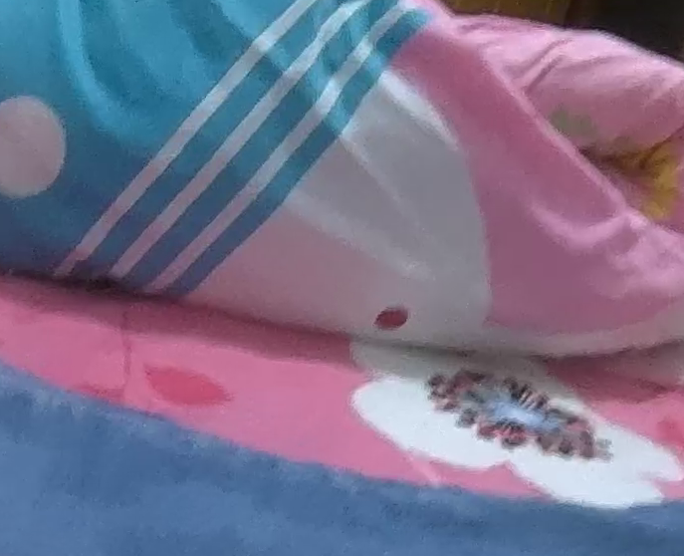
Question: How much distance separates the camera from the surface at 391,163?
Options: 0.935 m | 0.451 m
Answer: 0.451 m

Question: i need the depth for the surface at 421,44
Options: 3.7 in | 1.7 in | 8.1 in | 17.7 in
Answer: 17.7 in

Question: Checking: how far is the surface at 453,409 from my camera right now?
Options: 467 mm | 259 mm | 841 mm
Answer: 467 mm

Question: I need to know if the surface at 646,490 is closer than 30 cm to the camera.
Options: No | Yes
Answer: No

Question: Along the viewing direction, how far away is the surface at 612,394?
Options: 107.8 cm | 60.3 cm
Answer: 60.3 cm

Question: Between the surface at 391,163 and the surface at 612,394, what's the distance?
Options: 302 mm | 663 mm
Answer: 302 mm

